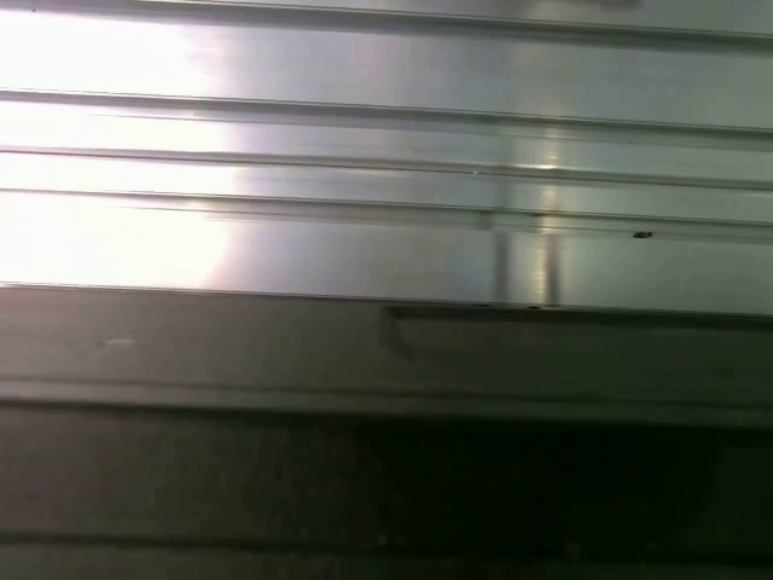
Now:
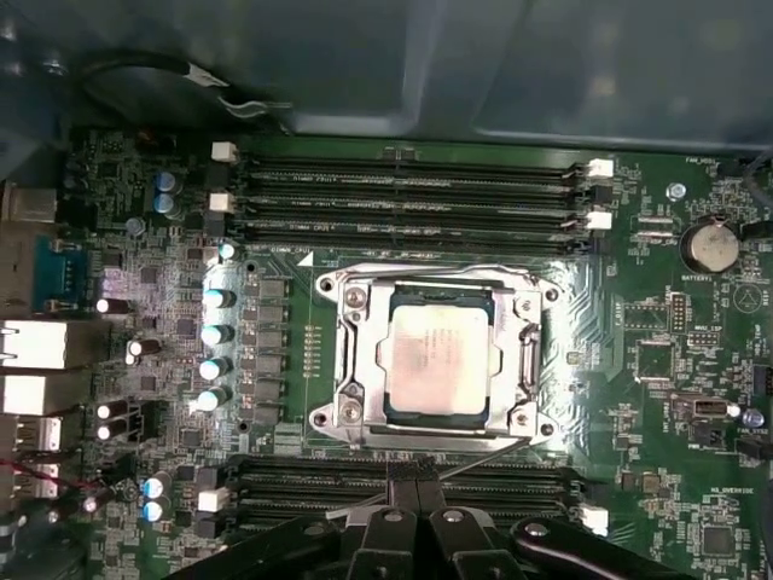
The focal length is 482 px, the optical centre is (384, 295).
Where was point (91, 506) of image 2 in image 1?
out of view
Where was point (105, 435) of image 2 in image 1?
out of view
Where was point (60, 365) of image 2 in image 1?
out of view
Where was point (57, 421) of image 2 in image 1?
out of view
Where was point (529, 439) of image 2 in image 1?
out of view
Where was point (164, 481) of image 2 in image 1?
out of view
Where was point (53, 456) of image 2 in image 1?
out of view
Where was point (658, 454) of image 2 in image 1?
out of view
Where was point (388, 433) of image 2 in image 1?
out of view
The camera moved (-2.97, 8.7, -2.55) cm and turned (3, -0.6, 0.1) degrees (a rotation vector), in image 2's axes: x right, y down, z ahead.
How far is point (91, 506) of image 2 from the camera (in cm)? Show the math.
Match in image 1: out of view, so can't triangulate
Depth ≈ 18.5 cm
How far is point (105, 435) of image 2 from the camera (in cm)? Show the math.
Match in image 1: out of view, so can't triangulate
Depth ≈ 18.5 cm
